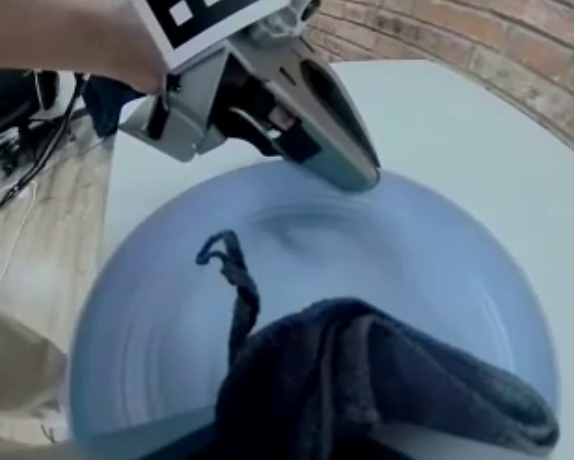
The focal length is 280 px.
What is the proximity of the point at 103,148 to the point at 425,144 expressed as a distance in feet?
6.58

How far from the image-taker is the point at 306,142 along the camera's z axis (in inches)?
6.37

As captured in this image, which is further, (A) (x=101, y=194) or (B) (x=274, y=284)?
(A) (x=101, y=194)

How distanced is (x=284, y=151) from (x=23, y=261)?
1656mm

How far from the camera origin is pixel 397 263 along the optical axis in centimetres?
18.6

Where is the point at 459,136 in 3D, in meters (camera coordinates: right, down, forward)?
(0.211, -0.118, 0.313)

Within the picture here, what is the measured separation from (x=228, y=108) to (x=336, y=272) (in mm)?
125

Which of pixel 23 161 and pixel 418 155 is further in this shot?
pixel 23 161

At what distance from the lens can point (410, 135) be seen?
0.31 metres

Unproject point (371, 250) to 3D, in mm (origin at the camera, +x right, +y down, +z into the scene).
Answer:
(60, 14, 193)

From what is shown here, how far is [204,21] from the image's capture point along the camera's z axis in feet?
0.34

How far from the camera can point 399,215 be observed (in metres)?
0.19

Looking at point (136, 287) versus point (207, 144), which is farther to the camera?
point (207, 144)

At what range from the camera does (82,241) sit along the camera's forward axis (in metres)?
1.17

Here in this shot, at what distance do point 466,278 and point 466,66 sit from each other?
20.15 inches

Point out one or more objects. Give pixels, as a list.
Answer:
- dark blue cloth (386, 384)

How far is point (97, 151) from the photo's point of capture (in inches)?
64.93

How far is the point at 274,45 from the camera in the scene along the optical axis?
0.14 meters
